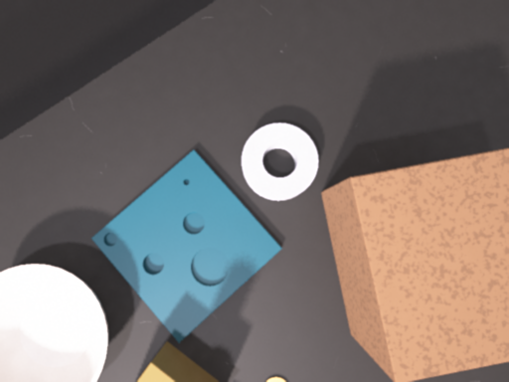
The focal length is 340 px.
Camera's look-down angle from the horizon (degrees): 84°
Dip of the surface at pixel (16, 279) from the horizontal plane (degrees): 63°
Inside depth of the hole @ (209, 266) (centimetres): 0.4 centimetres
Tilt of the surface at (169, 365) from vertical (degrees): 0°
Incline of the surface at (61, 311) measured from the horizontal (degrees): 0°
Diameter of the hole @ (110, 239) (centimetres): 1.2 centimetres
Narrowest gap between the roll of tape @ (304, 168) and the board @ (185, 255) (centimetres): 1.7 centimetres
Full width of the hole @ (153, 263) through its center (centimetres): 1.9 centimetres
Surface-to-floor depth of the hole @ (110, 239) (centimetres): 0.5 centimetres
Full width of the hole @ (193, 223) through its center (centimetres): 2.0 centimetres
